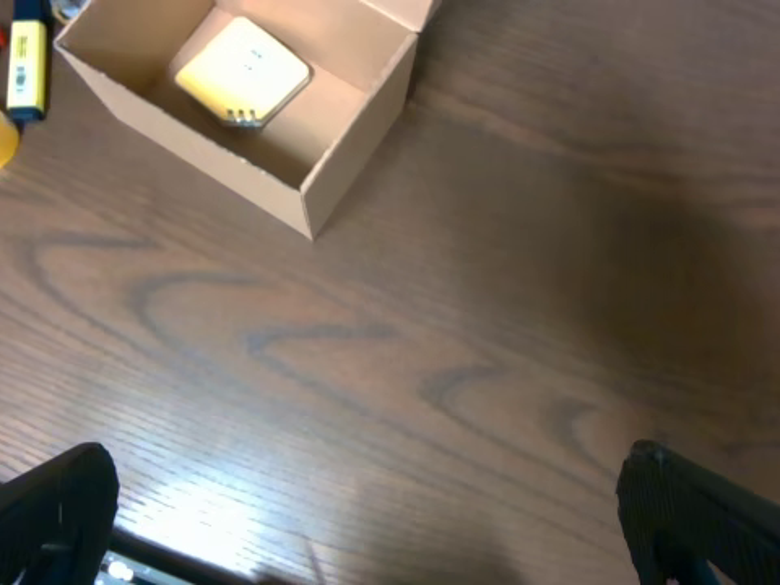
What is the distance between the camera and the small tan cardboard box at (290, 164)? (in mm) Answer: 423
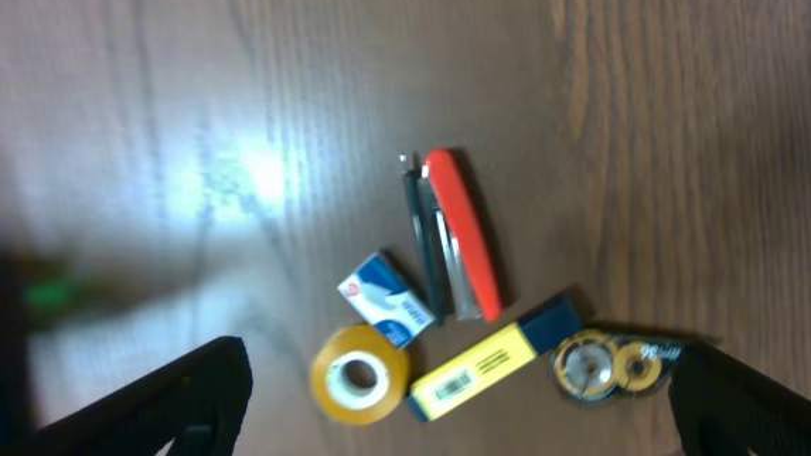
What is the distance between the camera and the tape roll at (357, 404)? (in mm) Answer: 273
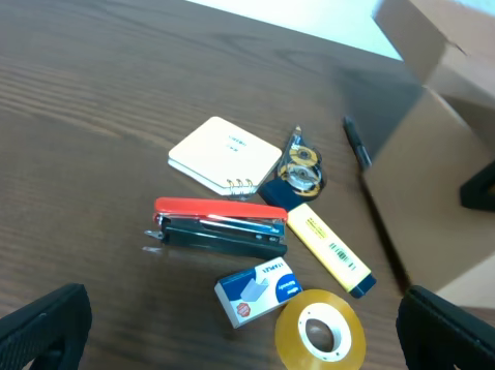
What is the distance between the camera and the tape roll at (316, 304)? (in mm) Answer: 221
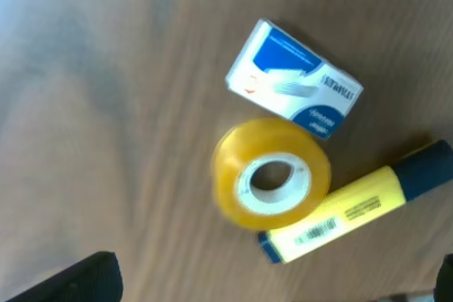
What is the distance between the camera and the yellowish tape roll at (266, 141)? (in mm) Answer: 161
